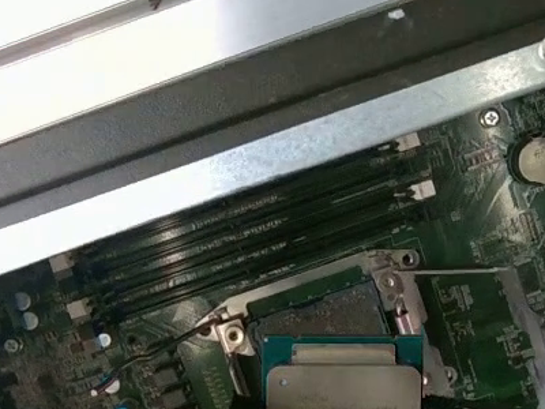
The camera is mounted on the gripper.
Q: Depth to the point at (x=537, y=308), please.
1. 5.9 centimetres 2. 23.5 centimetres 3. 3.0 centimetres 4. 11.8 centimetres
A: 2
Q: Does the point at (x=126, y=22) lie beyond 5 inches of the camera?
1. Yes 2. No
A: 1
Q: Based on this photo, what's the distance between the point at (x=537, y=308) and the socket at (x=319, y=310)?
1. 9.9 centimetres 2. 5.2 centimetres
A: 1
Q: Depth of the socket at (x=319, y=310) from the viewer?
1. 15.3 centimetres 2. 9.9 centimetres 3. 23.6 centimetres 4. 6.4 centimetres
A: 3
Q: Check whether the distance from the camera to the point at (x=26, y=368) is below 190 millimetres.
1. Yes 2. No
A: 2
